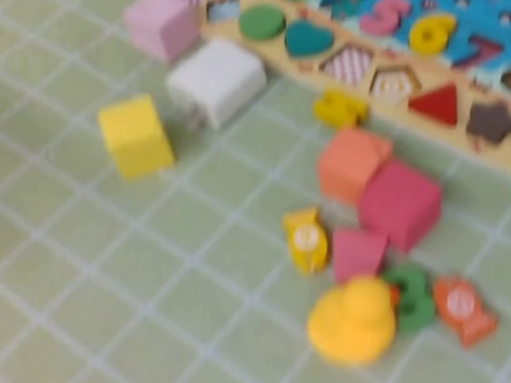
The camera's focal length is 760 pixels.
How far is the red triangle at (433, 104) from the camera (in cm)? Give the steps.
True size ≈ 3.2 cm
Endpoints: (409, 104), (457, 104)
Size in the image = 457 - 409 = 48 px
Distance from the camera = focal length × true size / size in the image = 760 × 3.2 / 48 = 50.7 cm
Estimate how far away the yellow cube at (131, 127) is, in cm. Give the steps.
True size ≈ 4.7 cm
Endpoints: (123, 102), (147, 173)
Size in the image = √((147 - 123)² + (173 - 102)²) = 75 px
Distance from the camera = focal length × true size / size in the image = 760 × 4.7 / 75 = 47.6 cm
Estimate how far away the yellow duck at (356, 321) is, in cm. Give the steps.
True size ≈ 4.9 cm
Endpoints: (308, 330), (394, 315)
Size in the image = √((394 - 308)² + (330 - 315)²) = 87 px
Distance from the camera = focal length × true size / size in the image = 760 × 4.9 / 87 = 42.8 cm
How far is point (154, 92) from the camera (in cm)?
53.3
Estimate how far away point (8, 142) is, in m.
0.518
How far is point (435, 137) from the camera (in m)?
0.494
